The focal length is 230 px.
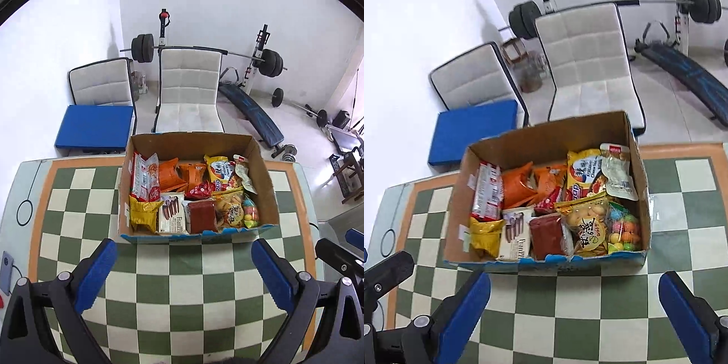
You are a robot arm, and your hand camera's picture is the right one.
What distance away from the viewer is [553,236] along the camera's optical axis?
0.382 m

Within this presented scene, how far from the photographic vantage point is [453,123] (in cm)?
112.3

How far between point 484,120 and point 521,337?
0.981 metres

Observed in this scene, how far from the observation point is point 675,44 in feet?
5.289

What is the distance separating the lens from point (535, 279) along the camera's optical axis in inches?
16.45

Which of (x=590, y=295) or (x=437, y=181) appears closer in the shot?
(x=590, y=295)

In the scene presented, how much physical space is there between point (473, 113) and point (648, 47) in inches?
61.50

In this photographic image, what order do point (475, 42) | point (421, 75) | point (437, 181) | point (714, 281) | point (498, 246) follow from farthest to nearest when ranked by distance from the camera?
point (475, 42) > point (421, 75) > point (437, 181) > point (498, 246) > point (714, 281)

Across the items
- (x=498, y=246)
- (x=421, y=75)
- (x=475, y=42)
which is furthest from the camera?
(x=475, y=42)

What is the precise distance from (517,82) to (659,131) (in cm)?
135.5

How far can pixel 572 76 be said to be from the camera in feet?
3.879

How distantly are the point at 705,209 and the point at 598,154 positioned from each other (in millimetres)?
246

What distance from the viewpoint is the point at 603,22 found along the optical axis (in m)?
0.912

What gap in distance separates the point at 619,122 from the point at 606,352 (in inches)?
16.66

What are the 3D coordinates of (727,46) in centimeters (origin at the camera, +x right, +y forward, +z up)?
(170.2, 145.2, 144.5)

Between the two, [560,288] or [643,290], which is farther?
[560,288]

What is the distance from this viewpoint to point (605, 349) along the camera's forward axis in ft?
1.007

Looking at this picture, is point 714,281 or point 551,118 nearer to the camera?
point 714,281

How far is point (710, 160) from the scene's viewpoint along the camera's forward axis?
16.13 inches

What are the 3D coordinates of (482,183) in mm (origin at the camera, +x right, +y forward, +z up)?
(-146, 518, -2)

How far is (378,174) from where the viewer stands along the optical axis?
805 mm

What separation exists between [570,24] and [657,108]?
938 mm

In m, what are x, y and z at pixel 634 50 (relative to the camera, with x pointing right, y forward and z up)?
(0.768, 1.774, 1.247)
